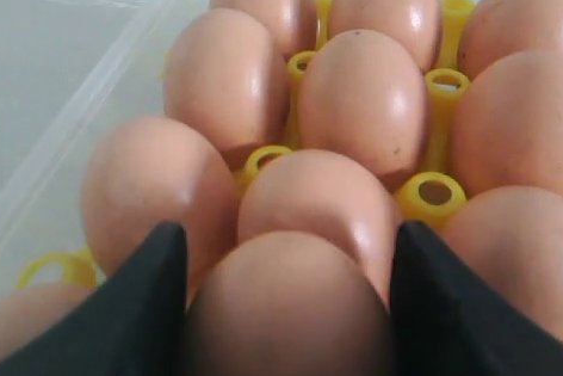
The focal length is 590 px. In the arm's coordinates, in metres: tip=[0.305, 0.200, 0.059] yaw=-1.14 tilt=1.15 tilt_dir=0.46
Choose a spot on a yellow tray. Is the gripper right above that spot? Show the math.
Yellow tray: at (435, 195)
Spot straight below the gripper: (292, 263)
Gap right in the picture ≈ 0.041 m
Gap up in the picture ≈ 0.042 m
Picture right, in the arm's axes = (cos(yaw), sin(yaw)) = (cos(-1.14), sin(-1.14)) = (0.418, -0.909)
Picture up, in the arm's axes = (-sin(yaw), cos(yaw)) = (0.909, 0.418)
Move = gap right · picture right + gap up · picture up = 0.041 · (0.418, -0.909) + 0.042 · (0.909, 0.418) = (0.055, -0.020) m
New position = tip + move = (0.305, 0.200) + (0.055, -0.020) = (0.360, 0.180) m
Length of the move = √(0.055² + (-0.020)²) = 0.059 m
Lined up (within 0.02 m)? 0.059 ≥ 0.02, so no
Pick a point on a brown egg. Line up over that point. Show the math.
Brown egg: at (286, 336)
Spot straight below the gripper: (292, 263)
Gap right in the picture ≈ -0.001 m
Gap up in the picture ≈ -0.023 m
Picture right, in the arm's axes = (cos(yaw), sin(yaw)) = (cos(-1.14), sin(-1.14)) = (0.418, -0.909)
Picture up, in the arm's axes = (-sin(yaw), cos(yaw)) = (0.909, 0.418)
Move = gap right · picture right + gap up · picture up = -0.001 · (0.418, -0.909) + (-0.023) · (0.909, 0.418) = (-0.021, -0.009) m
New position = tip + move = (0.305, 0.200) + (-0.021, -0.009) = (0.284, 0.191) m
Length of the move = √((-0.021)² + (-0.009)²) = 0.023 m
Already lined up (within 0.02 m)? 0.023 ≥ 0.02, so no
